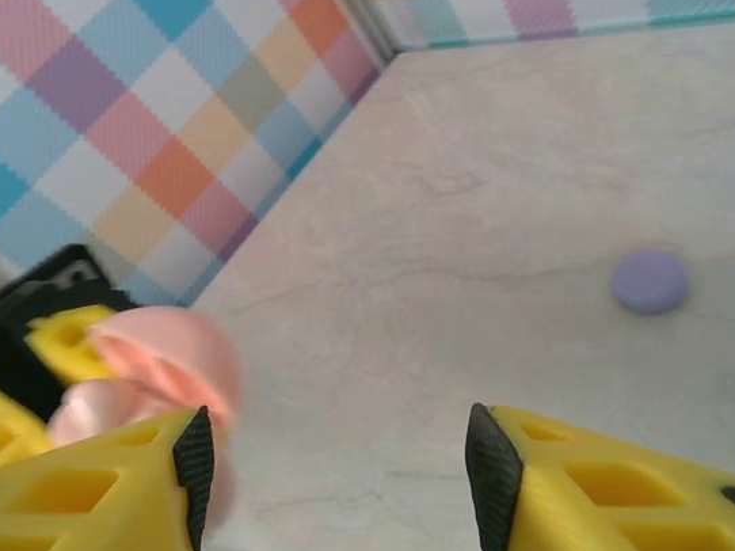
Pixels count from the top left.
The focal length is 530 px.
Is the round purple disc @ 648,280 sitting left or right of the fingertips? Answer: Right.
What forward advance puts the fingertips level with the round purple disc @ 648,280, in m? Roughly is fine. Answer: 0.26 metres.
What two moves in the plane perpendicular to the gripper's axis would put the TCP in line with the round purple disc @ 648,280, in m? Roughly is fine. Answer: 0.23 metres right and 0.13 metres down.
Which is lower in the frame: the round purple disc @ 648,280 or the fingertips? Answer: The fingertips.
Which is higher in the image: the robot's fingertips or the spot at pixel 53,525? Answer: The robot's fingertips.
